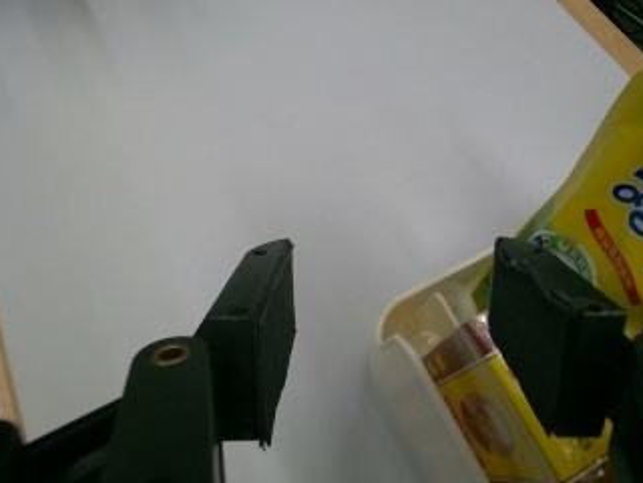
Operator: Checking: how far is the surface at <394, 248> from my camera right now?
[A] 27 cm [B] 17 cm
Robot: A
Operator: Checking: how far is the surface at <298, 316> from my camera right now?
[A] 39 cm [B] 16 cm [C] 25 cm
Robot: C
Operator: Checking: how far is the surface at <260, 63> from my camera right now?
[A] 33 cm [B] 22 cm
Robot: A
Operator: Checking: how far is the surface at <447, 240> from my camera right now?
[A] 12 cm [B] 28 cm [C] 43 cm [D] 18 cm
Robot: B
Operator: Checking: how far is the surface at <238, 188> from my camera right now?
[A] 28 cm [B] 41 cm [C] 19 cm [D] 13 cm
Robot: A
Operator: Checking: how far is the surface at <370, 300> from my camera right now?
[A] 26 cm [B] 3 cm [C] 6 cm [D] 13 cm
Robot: A
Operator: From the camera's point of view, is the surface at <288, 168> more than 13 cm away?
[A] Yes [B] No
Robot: A
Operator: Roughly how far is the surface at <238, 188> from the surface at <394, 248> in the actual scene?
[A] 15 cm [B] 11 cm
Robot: B
